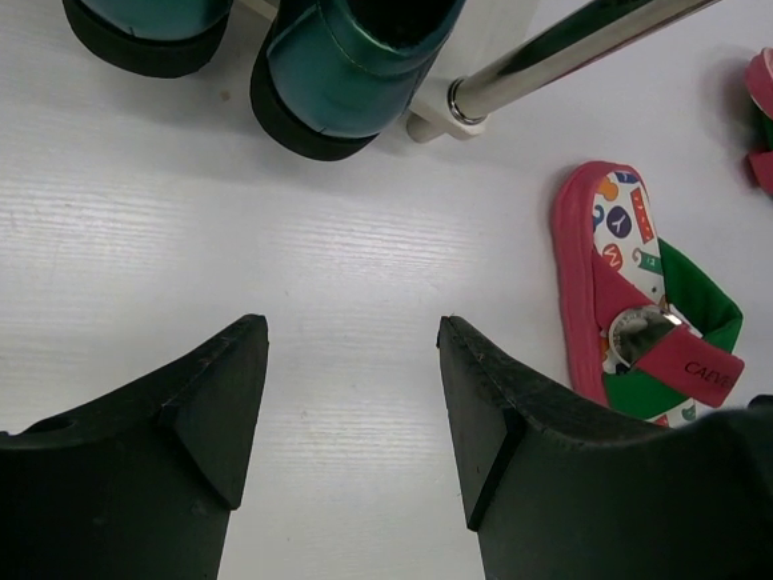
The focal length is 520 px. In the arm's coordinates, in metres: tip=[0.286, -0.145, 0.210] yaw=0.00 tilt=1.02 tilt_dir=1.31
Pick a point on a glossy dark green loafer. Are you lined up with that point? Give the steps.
Glossy dark green loafer: at (371, 7)
Where the gripper would land if lowered straight down: (244, 314)
Offset right in the picture ≈ 0.020 m
Offset up in the picture ≈ 0.118 m
Picture right, in the arm's axes = (cos(yaw), sin(yaw)) = (cos(0.00), sin(0.00)) = (1.000, 0.000)
Picture up, in the arm's axes = (-sin(yaw), cos(yaw)) = (0.000, 1.000)
Move = offset right * picture right + offset up * picture up = 0.020 * (1.000, 0.000) + 0.118 * (0.000, 1.000) = (0.020, 0.118) m
Goal = tip + move = (0.286, -0.145) + (0.020, 0.118) = (0.306, -0.027) m
Length of the move = sqrt(0.020^2 + 0.118^2) = 0.120 m
Lined up (within 0.02 m)? 0.120 >= 0.02, so no
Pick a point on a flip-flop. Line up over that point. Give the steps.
Flip-flop: at (625, 280)
Where the gripper would land if lowered straight down: (244, 314)
Offset right in the picture ≈ 0.278 m
Offset up in the picture ≈ 0.022 m
Picture right, in the arm's axes = (cos(yaw), sin(yaw)) = (cos(0.00), sin(0.00)) = (1.000, 0.000)
Picture up, in the arm's axes = (-sin(yaw), cos(yaw)) = (0.000, 1.000)
Move = offset right * picture right + offset up * picture up = 0.278 * (1.000, 0.000) + 0.022 * (0.000, 1.000) = (0.278, 0.022) m
Goal = tip + move = (0.286, -0.145) + (0.278, 0.022) = (0.564, -0.123) m
Length of the move = sqrt(0.278^2 + 0.022^2) = 0.279 m
Lined up before moving (within 0.02 m)? 0.279 >= 0.02, so no
